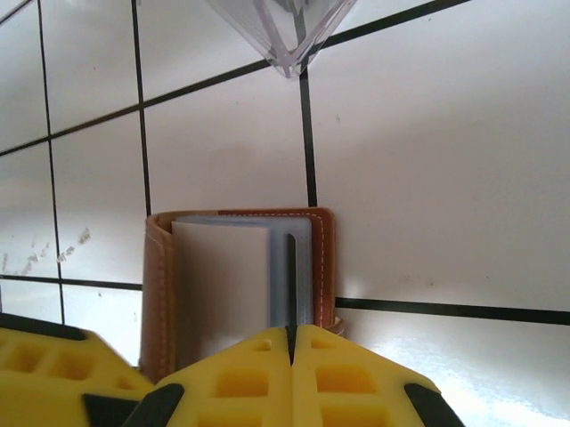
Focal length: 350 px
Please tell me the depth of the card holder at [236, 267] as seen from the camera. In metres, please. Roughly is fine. ~0.13 metres
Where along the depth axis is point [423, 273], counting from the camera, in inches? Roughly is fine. ~5 inches
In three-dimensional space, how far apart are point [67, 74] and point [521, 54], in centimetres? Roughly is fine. ~25 centimetres
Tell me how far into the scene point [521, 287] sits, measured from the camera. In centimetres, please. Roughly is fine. ~11 centimetres
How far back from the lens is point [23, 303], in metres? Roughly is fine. ~0.27 metres
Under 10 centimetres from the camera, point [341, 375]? Yes
